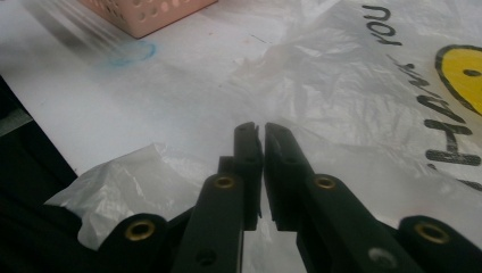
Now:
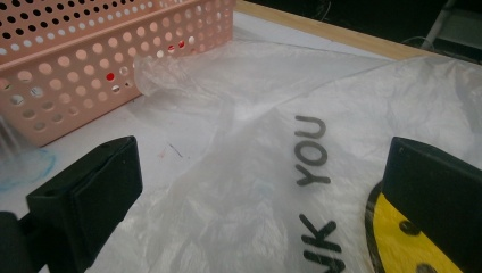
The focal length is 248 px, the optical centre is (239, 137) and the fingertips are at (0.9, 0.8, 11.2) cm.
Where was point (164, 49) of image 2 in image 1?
out of view
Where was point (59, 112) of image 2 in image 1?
[155, 5]
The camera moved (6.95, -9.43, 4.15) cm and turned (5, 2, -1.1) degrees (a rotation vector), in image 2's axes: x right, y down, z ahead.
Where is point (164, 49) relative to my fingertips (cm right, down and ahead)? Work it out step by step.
Same point in image 1: out of view, so can't triangulate
Depth by eye ≈ 27.1 cm
Right of the camera = (x − centre x) × depth / focal length = (164 − 239) × 27.1 / 248 = -8.2 cm
Down from the camera = (y − centre y) × depth / focal length = (49 − 137) × 27.1 / 248 = -9.6 cm
From the fingertips = (right, down, depth) − fingertips = (-8.2, -9.6, 27.1) − (0.9, 0.8, 11.2) = (-9.1, -10.4, 15.9) cm
Between the fingers? no
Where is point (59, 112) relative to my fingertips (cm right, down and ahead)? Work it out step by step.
Same point in image 1: (155, 5)
Lens distortion: small
Without the rotation = (155, 5) rotated by (-5, -2, 1.1) degrees = (151, 29)
Disparity in x = 151 − 59 = 92 px
Pixels from centre = 151 − 239 = -88 px
Depth = (focal length × move right − pixels from centre × move ahead) / disparity = (248 × 6.95 − (-88) × 4.15) / 92 = (1723.6 − (-365.2)) / 92 = 2088.8 / 92 = 22.7 cm
Right of the camera ≈ -16.7 cm
Down from the camera ≈ -2.3 cm
From the fingertips = (right, down, depth) − fingertips = (-16.7, -2.3, 22.7) − (0.9, 0.8, 11.2) = (-17.6, -3.1, 11.5) cm
Between the fingers? no
